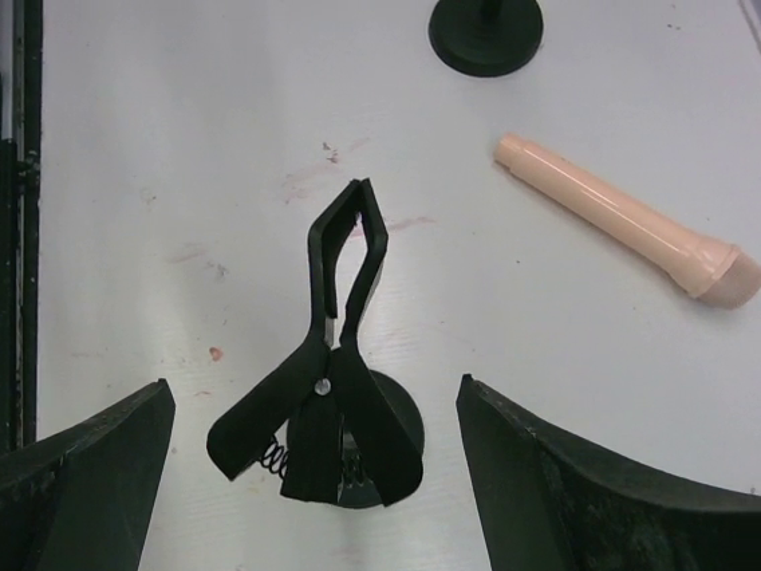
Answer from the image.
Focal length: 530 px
Input: Am I, at my fingertips, closer than 90 cm to the peach microphone?
Output: Yes.
